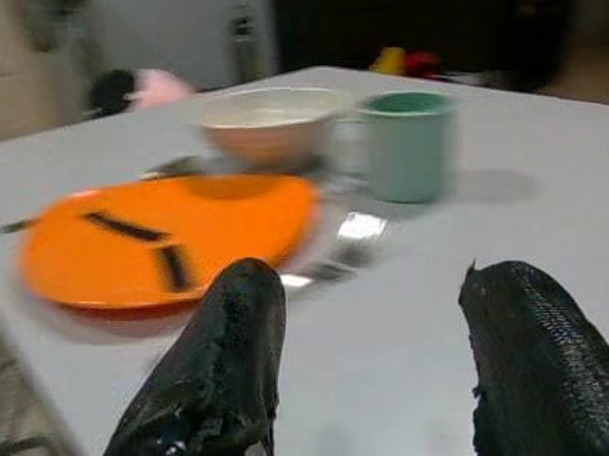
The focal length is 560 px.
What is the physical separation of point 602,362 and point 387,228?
38.2 cm

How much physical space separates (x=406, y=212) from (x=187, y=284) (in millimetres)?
192

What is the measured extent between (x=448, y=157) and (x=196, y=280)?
0.768ft

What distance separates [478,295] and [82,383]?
0.28m

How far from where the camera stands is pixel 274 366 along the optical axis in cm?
8.5

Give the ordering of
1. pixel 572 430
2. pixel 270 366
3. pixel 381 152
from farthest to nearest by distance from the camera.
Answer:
pixel 381 152
pixel 270 366
pixel 572 430

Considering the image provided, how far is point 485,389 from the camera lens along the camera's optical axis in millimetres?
87

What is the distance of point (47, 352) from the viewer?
34.6cm

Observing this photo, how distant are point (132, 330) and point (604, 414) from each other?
327 millimetres

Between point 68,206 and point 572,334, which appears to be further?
point 68,206

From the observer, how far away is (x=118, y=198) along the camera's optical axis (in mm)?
504

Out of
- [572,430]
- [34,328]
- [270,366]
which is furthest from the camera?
[34,328]

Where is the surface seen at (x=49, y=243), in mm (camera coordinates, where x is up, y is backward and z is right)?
(-12, -435, -191)

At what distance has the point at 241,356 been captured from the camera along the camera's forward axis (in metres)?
0.07

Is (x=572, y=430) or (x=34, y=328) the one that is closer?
(x=572, y=430)

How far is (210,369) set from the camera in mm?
68

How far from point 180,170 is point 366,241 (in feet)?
0.79

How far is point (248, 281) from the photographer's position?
0.295ft

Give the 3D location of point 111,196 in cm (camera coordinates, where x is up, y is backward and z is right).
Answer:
(2.8, -50.6, -16.9)

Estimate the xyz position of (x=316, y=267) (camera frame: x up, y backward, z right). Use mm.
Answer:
(-28, -400, 8)

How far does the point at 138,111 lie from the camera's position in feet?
2.88

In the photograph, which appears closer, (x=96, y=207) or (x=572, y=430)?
(x=572, y=430)

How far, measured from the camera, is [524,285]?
0.08 meters
